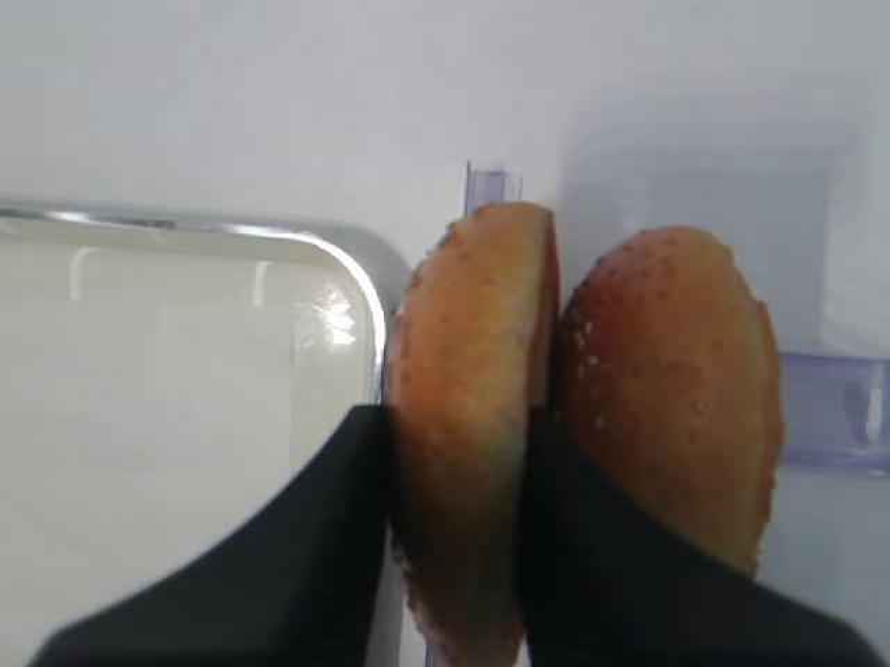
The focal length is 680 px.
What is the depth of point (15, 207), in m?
0.23
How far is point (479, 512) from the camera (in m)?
0.11
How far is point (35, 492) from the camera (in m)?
0.23
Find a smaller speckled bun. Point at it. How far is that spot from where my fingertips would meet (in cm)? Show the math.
Where the fingertips would meet: at (446, 450), depth ≈ 12.2 cm
Smaller speckled bun: at (670, 389), depth ≈ 11.8 cm
Forward = object depth - fingertip depth = 11.8 - 12.2 = -0.4 cm
Right of the fingertips ≈ 3.9 cm
Down from the fingertips ≈ -1.2 cm
Total distance = √(forward² + right² + down²) = √((-0.4)² + 3.9² + (-1.2)²) = 4.1 cm
